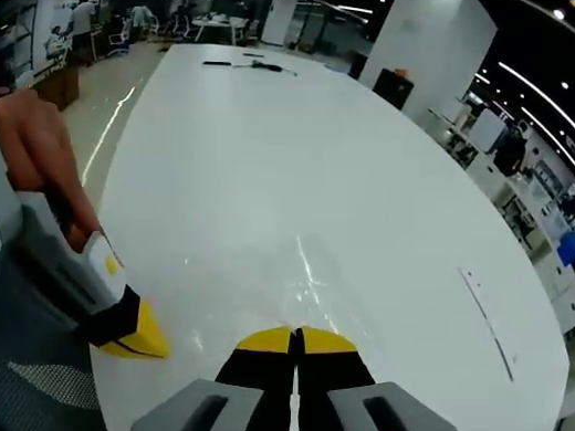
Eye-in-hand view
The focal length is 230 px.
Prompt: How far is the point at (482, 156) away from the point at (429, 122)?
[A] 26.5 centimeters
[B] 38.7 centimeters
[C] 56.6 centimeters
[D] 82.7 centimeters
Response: C

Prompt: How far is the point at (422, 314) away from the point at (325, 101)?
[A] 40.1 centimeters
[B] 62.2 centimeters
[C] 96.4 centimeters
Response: B

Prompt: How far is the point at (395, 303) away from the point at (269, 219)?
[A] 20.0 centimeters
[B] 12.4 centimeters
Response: A

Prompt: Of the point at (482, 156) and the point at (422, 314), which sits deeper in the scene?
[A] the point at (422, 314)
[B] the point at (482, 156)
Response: B

